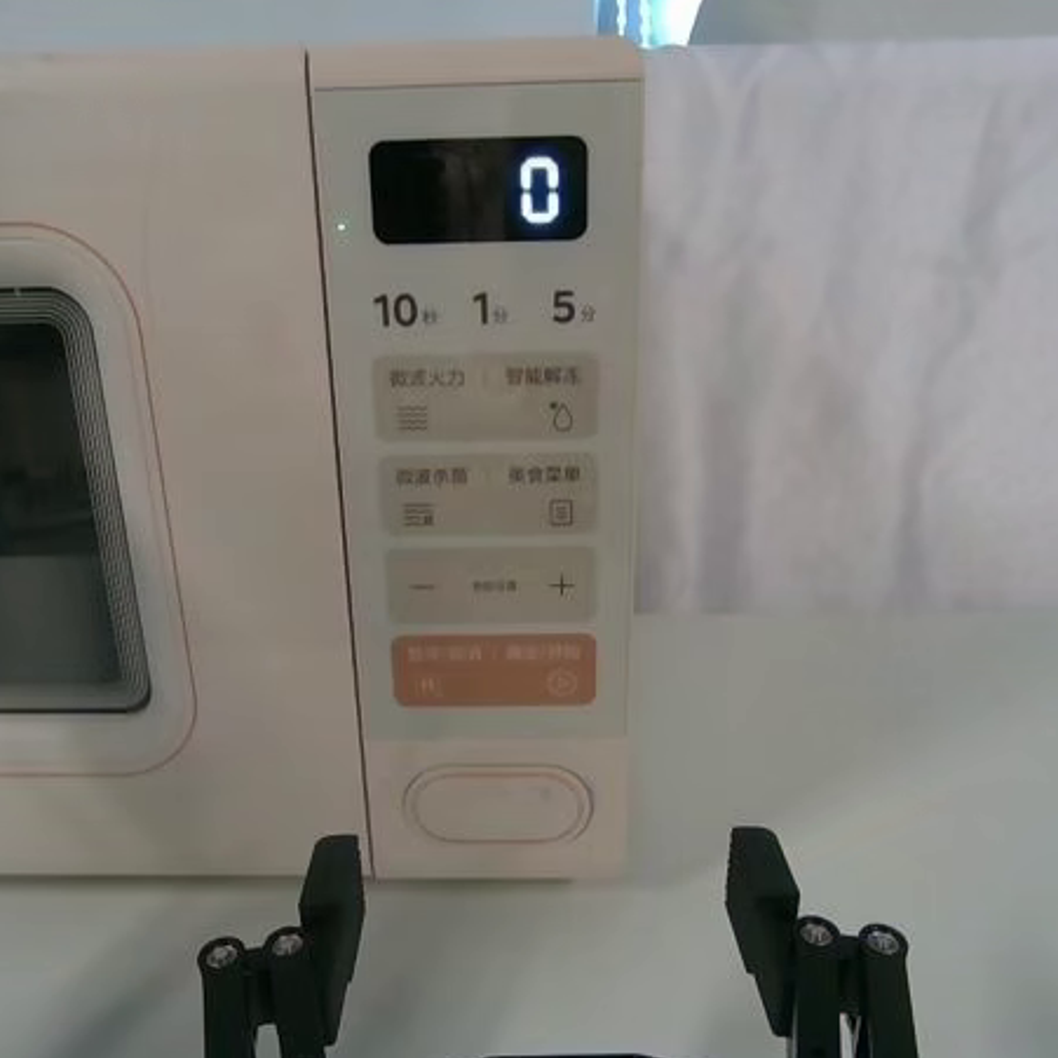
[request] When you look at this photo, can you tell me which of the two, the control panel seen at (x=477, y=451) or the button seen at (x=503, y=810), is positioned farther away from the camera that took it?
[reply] I'd go with the button.
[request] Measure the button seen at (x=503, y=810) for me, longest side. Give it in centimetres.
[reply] close to 5.8 cm
